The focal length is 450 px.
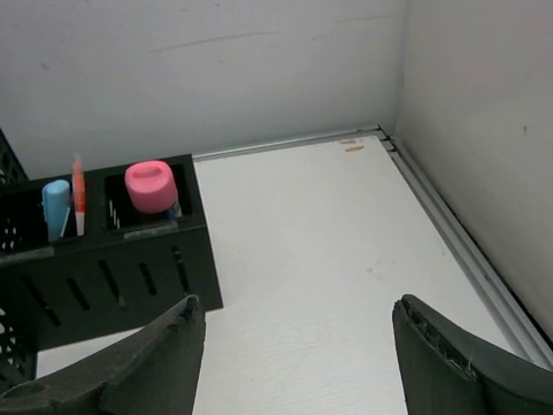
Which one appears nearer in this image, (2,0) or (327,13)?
(2,0)

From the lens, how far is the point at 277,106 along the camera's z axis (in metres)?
0.700

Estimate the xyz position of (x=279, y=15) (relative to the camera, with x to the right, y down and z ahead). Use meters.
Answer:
(0.005, -0.254, 0.615)

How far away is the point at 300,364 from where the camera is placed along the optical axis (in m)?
0.432

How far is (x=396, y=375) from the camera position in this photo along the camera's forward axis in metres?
0.421

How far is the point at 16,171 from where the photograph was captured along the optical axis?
0.514m

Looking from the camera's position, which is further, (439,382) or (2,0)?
(2,0)

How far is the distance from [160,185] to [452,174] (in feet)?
1.367

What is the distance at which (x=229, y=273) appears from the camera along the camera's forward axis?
1.690 ft

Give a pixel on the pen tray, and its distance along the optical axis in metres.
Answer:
[104,260], 0.391 metres

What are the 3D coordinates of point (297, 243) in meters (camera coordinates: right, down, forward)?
(0.025, 0.043, 0.545)

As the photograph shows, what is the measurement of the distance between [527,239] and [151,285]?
0.413m

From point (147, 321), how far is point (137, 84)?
13.18 inches

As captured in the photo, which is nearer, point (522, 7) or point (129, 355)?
point (129, 355)

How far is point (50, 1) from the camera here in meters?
0.545

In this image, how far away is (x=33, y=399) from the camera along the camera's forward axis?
0.068 metres

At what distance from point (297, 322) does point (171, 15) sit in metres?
0.408

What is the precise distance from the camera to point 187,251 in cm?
40.3
